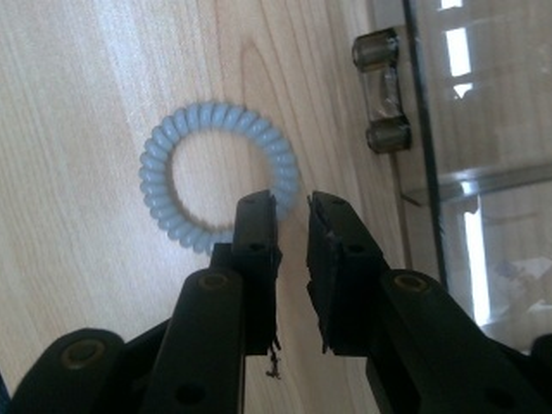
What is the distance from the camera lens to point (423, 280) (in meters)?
0.074

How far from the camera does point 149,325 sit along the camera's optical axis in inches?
5.59

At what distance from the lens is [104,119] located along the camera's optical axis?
125 millimetres

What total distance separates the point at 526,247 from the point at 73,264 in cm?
16.8

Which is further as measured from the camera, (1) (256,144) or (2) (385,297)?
(1) (256,144)

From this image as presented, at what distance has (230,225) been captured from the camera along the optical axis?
135 mm

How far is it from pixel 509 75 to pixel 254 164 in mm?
90

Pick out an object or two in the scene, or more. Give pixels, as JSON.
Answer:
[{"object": "coil ring", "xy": [216, 176]}, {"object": "pale blue spiral hair tie", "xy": [169, 185]}]

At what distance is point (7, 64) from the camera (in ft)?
0.394

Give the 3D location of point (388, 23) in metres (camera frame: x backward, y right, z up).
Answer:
(-0.124, 0.037, 0.060)

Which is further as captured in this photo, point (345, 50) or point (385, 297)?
point (345, 50)

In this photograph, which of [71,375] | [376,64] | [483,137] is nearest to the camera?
[71,375]

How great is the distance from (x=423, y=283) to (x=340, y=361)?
89mm

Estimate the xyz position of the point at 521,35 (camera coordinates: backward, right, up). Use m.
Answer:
(-0.126, 0.080, 0.056)

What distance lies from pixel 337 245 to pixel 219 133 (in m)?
0.067

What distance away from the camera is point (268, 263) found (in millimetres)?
77

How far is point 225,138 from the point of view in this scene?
129mm

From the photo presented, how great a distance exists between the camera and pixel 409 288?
7.2 cm
